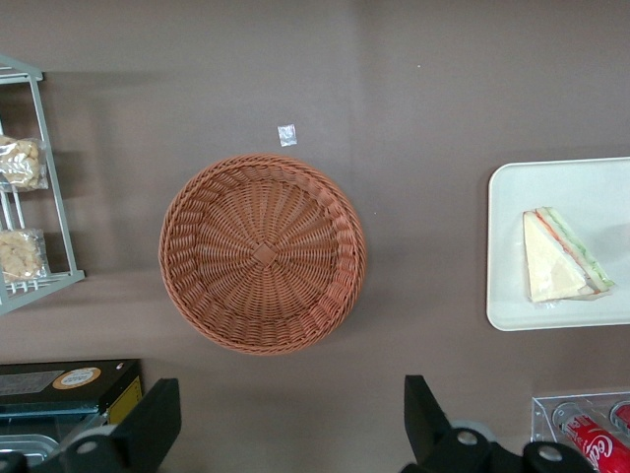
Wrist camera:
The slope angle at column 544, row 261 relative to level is 17°.
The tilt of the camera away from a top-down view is 8°.
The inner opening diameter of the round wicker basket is 11 in.
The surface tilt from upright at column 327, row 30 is 90°.
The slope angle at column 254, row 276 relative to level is 1°.
